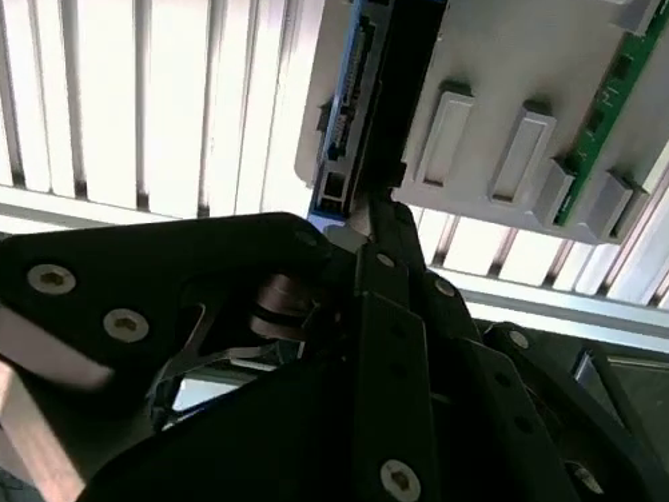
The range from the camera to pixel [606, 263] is 13.5 inches.
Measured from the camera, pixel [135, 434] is 2.8 inches away.
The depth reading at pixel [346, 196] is 6.3 inches.
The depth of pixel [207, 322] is 3.9 inches.
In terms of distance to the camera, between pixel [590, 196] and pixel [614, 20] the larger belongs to pixel [590, 196].
